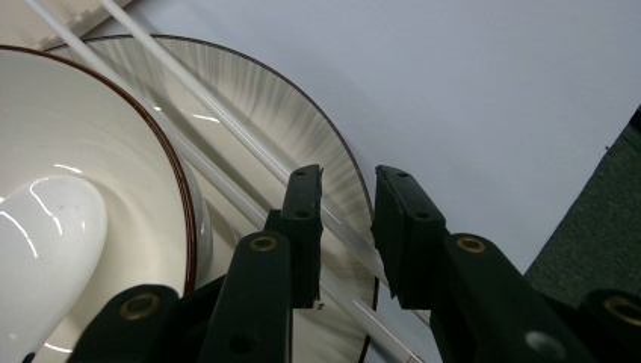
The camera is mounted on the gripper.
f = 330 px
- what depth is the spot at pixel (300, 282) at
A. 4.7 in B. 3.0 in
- B
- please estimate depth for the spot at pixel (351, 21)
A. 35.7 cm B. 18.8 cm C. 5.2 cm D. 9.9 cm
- B
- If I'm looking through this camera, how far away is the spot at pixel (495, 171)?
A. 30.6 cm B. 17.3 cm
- B
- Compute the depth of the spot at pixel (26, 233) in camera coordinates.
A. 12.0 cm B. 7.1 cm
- A
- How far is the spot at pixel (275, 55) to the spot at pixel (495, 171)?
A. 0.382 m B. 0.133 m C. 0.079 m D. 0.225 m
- B
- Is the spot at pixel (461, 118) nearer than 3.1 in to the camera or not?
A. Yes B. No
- B
